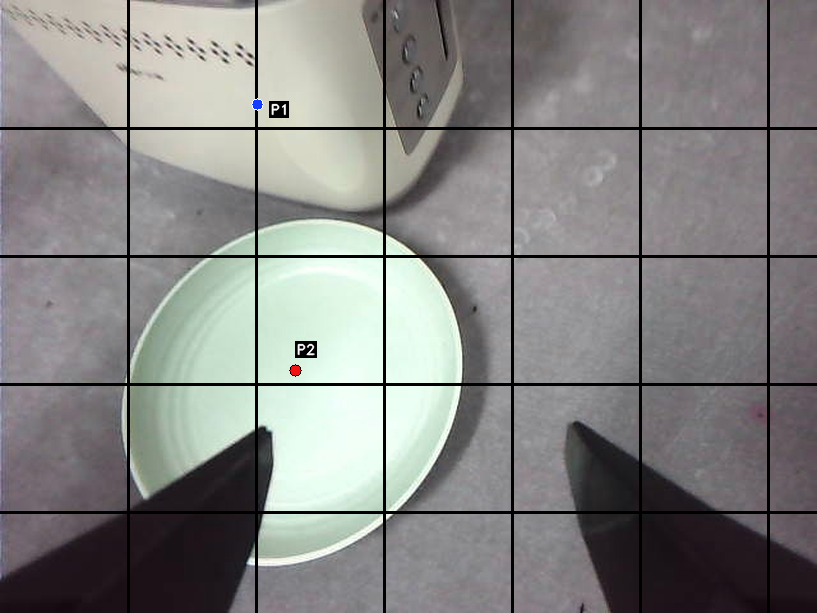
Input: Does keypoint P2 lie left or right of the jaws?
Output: left
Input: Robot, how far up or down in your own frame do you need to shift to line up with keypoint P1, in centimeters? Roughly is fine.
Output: up: 6 cm
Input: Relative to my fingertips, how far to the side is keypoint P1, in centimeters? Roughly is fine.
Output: left: 8 cm
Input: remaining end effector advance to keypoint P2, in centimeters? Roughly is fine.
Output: about 21 cm
